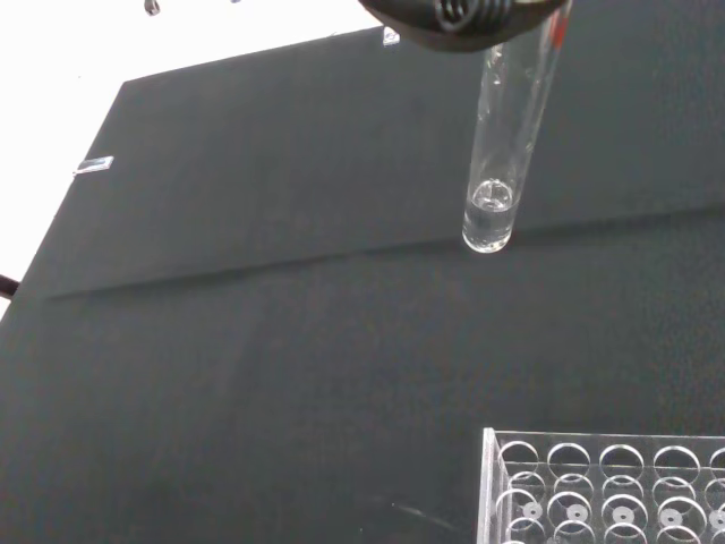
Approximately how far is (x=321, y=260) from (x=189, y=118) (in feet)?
1.01

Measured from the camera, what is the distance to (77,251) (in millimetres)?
683

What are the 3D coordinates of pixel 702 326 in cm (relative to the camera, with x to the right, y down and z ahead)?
(21.0, 3.4, 43.6)

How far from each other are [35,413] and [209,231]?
20.9cm

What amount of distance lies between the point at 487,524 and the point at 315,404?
17.8 centimetres

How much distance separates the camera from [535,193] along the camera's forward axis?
0.55 metres

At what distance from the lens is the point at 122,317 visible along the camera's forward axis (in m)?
0.60

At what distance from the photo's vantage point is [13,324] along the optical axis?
64.0cm

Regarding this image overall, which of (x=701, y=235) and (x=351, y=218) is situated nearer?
(x=701, y=235)

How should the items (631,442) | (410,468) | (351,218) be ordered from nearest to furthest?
1. (631,442)
2. (410,468)
3. (351,218)

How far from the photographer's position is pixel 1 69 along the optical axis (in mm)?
1701

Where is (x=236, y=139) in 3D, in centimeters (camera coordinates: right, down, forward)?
(-13.6, -14.0, 72.6)

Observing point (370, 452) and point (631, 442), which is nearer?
point (631, 442)

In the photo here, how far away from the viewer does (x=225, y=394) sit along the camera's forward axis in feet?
1.69

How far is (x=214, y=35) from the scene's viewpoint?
2373mm

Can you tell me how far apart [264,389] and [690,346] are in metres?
0.29

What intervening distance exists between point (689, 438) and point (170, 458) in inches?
13.25

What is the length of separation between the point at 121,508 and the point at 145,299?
0.626 feet

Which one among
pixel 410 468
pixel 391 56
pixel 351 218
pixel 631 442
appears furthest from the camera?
pixel 391 56

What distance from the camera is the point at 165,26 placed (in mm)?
2535

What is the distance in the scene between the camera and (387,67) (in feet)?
2.39

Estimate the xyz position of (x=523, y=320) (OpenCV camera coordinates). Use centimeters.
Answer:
(10.9, 3.2, 47.7)
